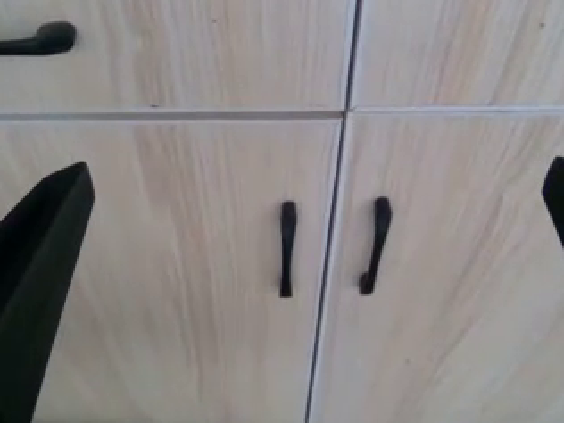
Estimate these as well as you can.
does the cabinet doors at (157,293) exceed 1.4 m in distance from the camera No.
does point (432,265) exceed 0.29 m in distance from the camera Yes.
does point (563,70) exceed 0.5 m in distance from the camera No.
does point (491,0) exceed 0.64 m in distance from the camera No.
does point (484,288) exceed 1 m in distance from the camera No.
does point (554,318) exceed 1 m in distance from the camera No.
